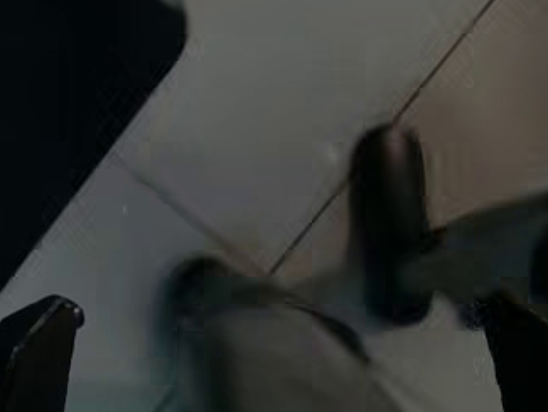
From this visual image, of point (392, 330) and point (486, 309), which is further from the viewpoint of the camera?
point (392, 330)

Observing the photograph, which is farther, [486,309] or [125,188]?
[125,188]

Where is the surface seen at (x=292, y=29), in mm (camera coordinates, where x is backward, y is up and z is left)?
(-668, 169, -17)

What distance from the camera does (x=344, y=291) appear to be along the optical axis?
68.0 centimetres

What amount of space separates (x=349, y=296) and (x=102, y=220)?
0.824 feet

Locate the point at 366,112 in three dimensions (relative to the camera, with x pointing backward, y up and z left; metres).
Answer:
(-0.693, 0.092, -0.090)

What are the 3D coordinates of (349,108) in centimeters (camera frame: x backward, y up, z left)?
(-68.9, 9.5, -7.3)

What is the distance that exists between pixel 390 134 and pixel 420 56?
101 mm

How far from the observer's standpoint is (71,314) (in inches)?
4.21

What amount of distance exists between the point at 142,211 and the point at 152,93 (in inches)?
4.35

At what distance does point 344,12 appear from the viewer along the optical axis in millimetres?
679

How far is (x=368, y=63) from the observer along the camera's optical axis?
0.69m

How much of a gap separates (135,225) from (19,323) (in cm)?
55.8

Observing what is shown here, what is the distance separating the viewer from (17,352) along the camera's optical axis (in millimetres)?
84

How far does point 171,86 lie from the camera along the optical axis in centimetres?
64.0

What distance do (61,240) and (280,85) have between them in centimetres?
25.5

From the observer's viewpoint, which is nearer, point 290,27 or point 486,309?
point 486,309

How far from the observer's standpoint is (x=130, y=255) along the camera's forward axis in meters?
0.64

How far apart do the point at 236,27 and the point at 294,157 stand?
13.5 centimetres

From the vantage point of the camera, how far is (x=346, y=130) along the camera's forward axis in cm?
68.9

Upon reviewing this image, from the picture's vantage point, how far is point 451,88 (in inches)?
27.95
